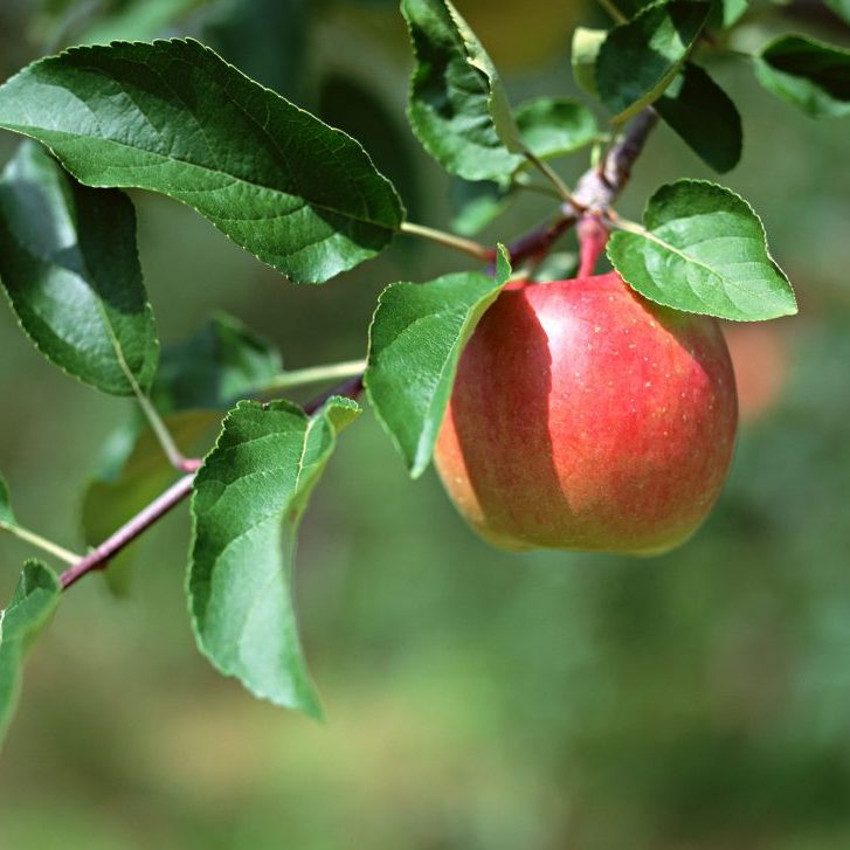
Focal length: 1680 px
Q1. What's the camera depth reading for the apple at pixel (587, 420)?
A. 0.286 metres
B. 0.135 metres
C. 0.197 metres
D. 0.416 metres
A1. D

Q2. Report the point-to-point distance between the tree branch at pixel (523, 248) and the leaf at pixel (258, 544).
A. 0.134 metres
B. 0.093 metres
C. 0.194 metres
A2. A

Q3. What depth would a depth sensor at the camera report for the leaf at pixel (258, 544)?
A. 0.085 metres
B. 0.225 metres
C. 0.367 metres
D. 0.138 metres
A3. C

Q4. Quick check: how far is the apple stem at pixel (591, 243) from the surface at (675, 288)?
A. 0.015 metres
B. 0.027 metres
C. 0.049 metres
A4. C

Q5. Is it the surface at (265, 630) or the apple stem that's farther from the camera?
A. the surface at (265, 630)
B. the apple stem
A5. B

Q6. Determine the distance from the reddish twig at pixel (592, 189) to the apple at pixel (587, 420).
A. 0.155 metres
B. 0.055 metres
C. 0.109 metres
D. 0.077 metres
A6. D

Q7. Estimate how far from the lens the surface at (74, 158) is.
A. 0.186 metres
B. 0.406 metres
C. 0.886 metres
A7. B

